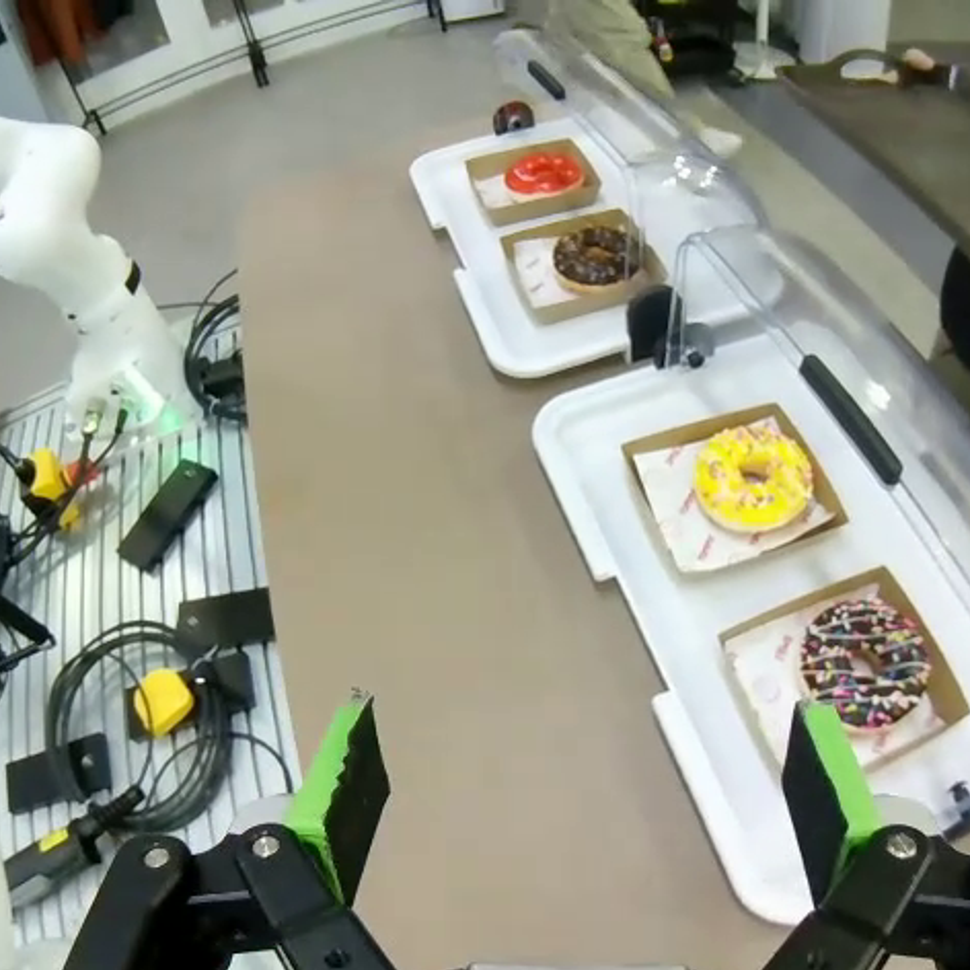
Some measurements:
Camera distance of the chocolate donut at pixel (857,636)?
It's about 47.1 cm away.
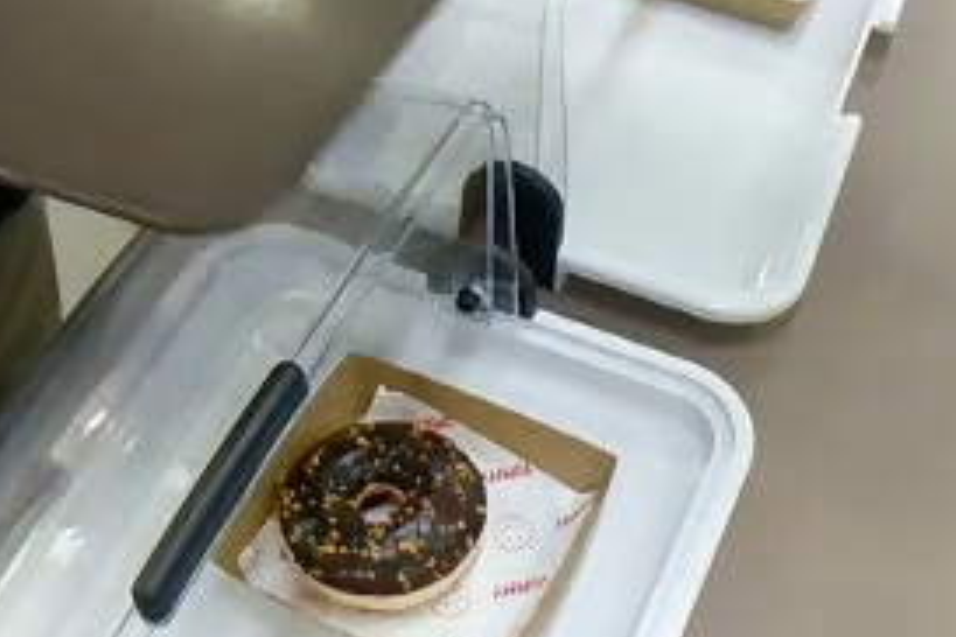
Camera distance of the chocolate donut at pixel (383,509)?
It's about 56.5 cm away.
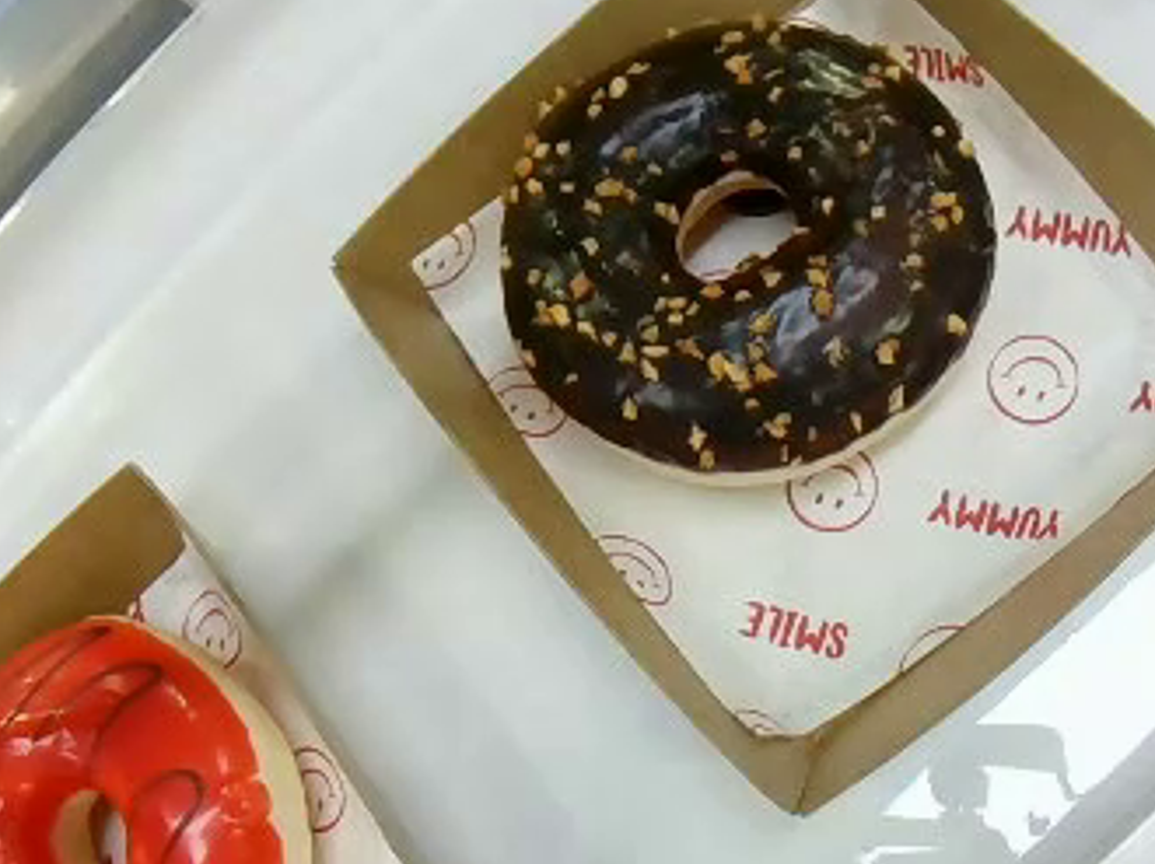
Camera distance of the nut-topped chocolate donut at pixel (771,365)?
It's about 21.5 cm away.
